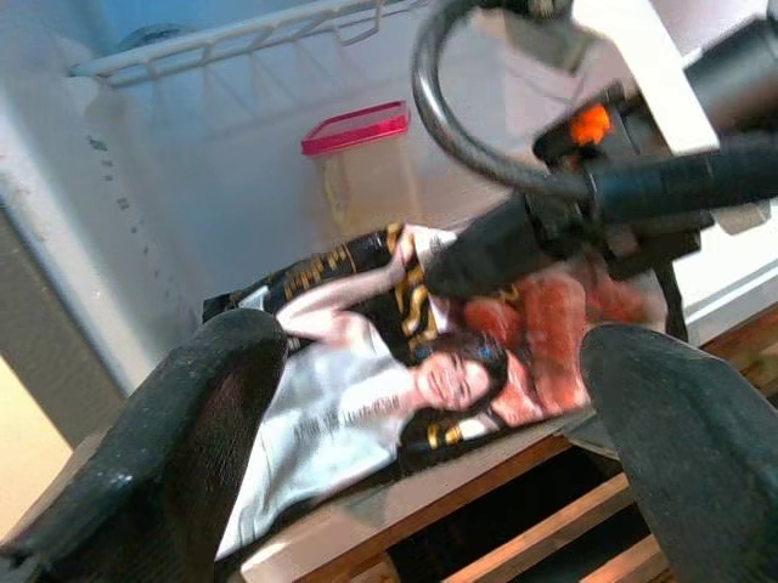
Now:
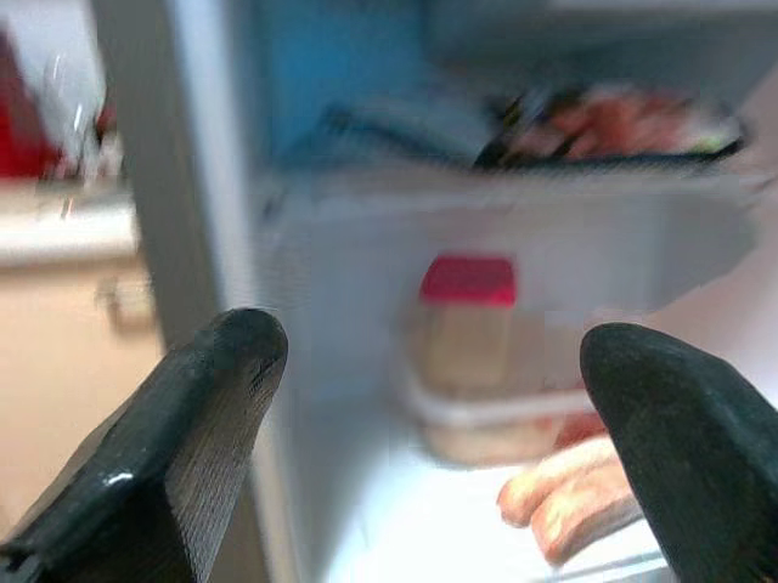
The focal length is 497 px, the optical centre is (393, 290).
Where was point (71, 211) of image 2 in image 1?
out of view
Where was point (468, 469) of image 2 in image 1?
hidden
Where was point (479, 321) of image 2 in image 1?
[373, 152]
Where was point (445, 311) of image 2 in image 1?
[331, 152]
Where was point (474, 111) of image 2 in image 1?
out of view
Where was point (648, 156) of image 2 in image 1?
out of view
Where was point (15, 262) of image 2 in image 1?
out of view
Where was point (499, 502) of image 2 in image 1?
hidden
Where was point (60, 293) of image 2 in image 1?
out of view
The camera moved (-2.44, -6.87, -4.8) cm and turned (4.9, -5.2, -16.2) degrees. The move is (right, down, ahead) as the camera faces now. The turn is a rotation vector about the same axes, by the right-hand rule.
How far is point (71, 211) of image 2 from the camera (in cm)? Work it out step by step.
In image 1: out of view, so can't triangulate
Estimated depth ≈ 58.2 cm
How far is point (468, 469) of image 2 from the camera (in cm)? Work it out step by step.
In image 1: hidden, so can't triangulate
Estimated depth ≈ 34.7 cm
